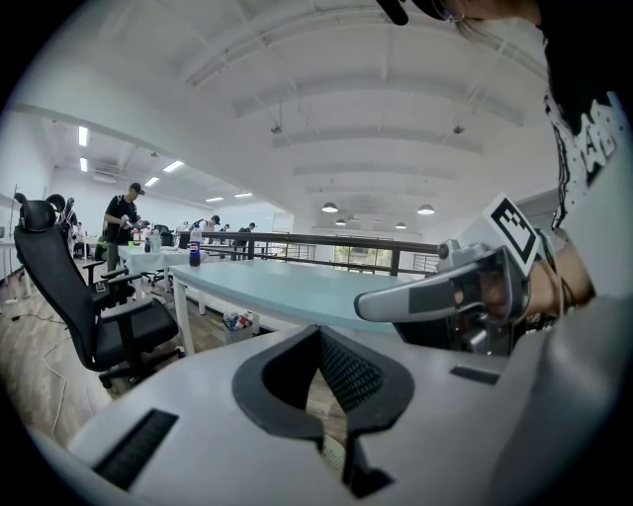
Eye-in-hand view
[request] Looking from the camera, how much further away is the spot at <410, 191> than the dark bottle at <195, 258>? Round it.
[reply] Around 14 feet, I think.
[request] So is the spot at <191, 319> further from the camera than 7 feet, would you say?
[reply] No.
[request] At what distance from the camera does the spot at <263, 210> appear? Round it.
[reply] It's roughly 19 feet from the lens.
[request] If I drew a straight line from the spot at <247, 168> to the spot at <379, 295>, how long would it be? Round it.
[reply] Approximately 13 feet.
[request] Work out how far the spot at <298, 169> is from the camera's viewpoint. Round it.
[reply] I'd say 16 feet.
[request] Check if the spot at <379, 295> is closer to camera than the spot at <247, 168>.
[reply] Yes.
